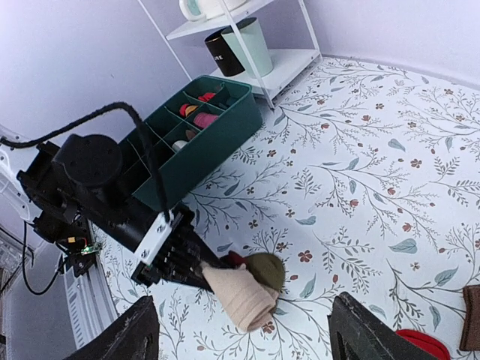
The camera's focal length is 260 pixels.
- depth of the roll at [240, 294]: 24 centimeters
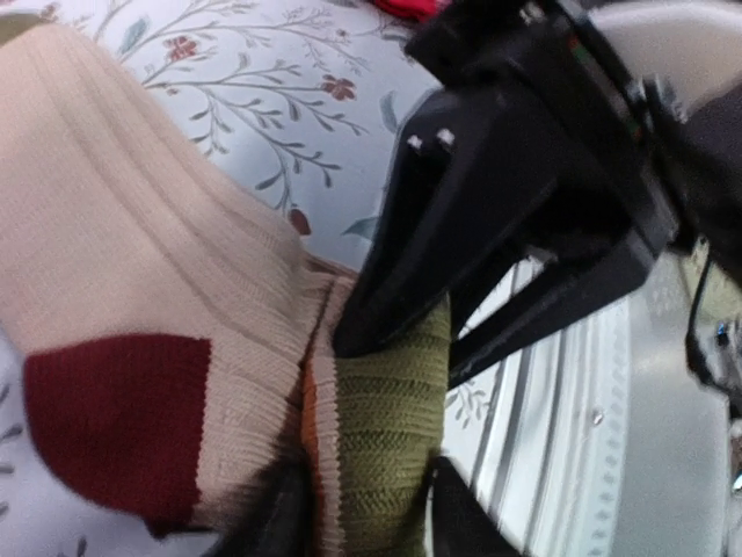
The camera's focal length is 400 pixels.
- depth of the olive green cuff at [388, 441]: 8 centimeters
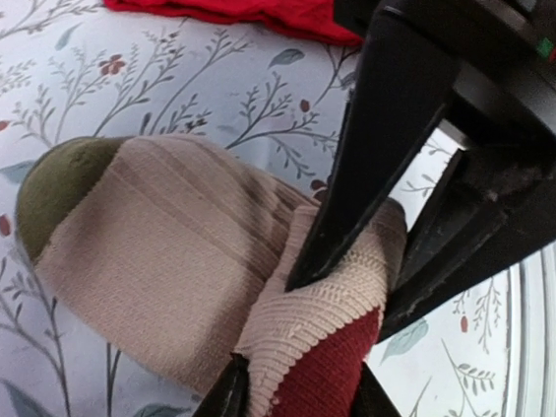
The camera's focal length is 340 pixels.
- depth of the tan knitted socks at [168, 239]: 11 centimeters
